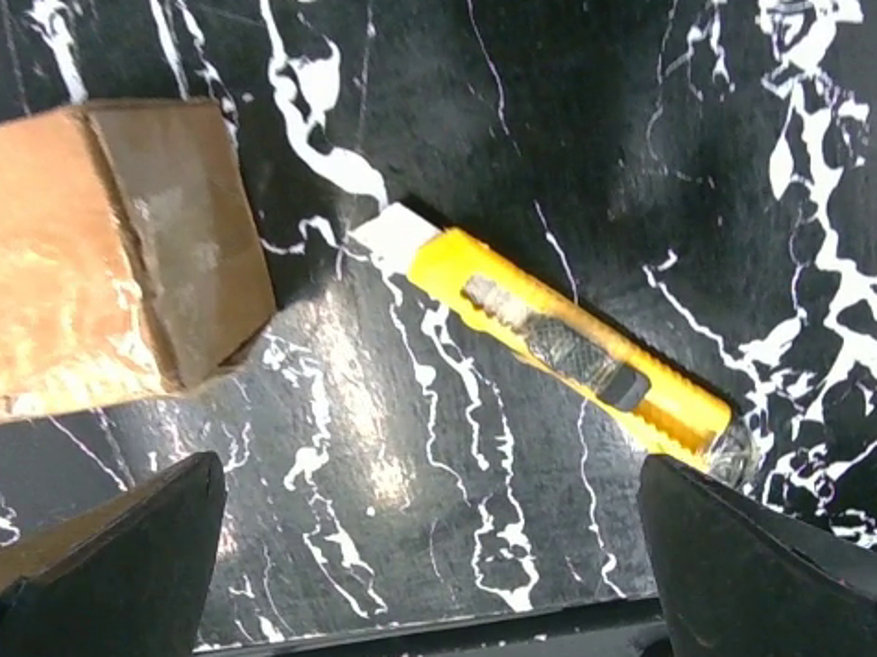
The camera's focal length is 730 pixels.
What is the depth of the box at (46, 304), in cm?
17.8
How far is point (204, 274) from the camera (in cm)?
19.8
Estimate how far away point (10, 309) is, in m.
0.180
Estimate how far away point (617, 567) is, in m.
0.266
